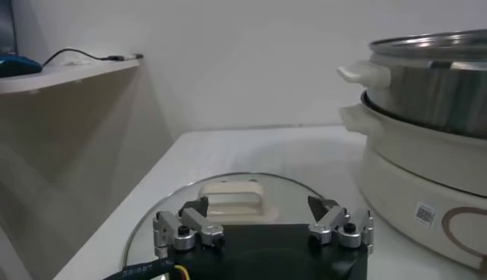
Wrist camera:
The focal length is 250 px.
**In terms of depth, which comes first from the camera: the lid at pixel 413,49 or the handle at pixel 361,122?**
The lid

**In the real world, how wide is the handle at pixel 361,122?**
33 mm

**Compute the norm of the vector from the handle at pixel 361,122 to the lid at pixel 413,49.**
100 mm

